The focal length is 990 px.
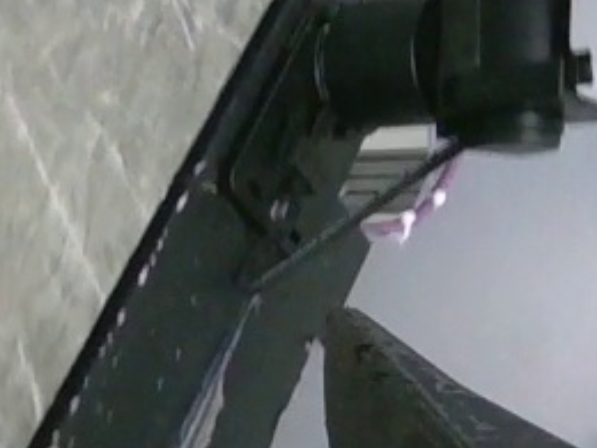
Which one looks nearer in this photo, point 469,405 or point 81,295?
point 469,405

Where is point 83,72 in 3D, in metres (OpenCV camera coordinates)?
(-0.085, -0.060, 0.385)

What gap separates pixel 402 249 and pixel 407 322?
0.135 ft

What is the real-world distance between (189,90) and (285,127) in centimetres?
5.8

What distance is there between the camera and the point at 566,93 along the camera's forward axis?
0.392 metres

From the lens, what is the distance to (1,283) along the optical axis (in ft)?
1.165

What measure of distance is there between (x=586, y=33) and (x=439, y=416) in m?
0.308

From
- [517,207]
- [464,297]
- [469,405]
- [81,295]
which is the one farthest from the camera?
[517,207]

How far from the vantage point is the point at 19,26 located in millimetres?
360

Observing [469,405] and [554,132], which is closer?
[469,405]

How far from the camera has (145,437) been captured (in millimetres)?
412

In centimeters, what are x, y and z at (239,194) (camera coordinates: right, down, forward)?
(-2.7, -1.3, 44.7)

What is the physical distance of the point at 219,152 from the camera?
44.7cm

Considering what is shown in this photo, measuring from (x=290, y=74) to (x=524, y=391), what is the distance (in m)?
0.318

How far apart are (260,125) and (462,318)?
22.3 cm

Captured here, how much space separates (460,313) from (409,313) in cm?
5.6

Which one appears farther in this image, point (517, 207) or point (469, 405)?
point (517, 207)

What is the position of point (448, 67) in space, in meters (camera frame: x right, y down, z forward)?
(0.061, -0.065, 0.423)

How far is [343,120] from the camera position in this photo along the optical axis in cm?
48.7

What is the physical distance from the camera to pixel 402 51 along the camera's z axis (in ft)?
1.476

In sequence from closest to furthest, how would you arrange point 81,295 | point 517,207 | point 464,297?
1. point 81,295
2. point 464,297
3. point 517,207

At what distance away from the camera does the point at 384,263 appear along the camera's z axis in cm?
54.9

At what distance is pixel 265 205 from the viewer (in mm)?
460
